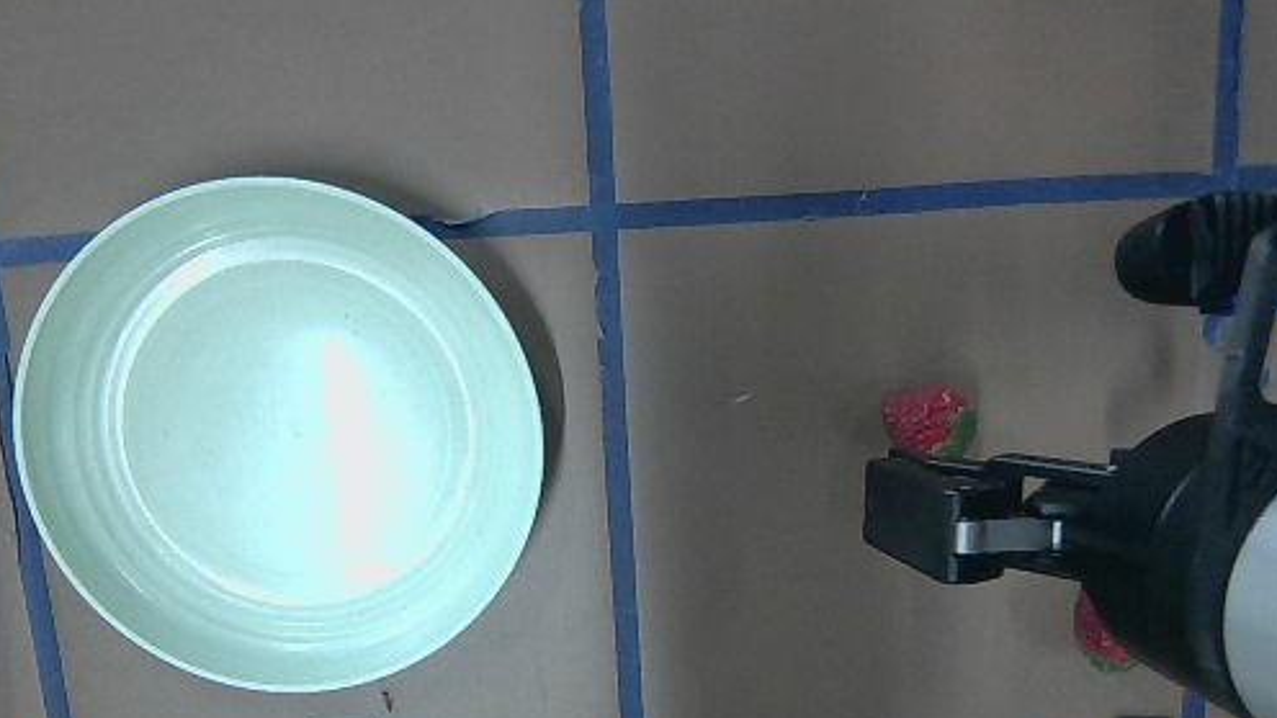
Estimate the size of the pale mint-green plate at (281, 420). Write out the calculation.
Physical span ~ 19.9 cm
Edges: (88, 245), (467, 624)
Span in the image = sqrt((467 - 88)**2 + (624 - 245)**2) = 536 px
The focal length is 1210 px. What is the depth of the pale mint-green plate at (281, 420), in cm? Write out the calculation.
Distance from the camera = focal length * physical span / span in the image = 1210 * 19.9 / 536 = 44.9 cm
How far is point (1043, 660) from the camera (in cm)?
50.4
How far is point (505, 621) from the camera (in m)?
0.495
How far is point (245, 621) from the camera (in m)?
0.483
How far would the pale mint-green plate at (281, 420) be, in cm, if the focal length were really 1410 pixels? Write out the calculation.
Distance from the camera = focal length * physical span / span in the image = 1410 * 19.9 / 536 = 52.3 cm
